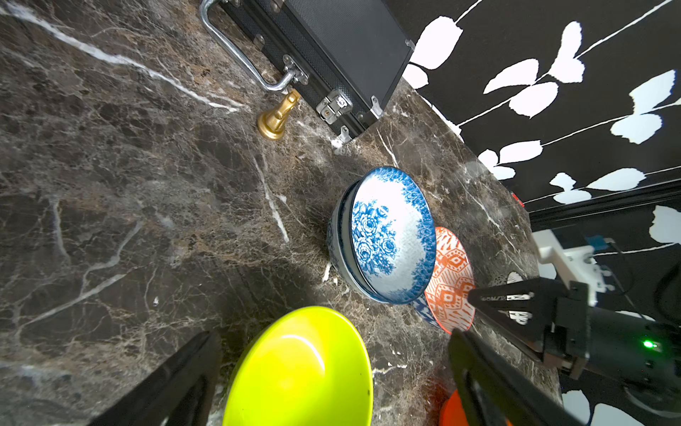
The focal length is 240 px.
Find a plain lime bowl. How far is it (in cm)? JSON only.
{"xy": [301, 382], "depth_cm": 19.8}
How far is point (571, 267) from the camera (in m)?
0.264
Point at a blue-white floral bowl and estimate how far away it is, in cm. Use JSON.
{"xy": [391, 219], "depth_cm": 27.4}
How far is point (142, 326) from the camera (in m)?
0.157
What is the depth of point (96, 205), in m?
0.158
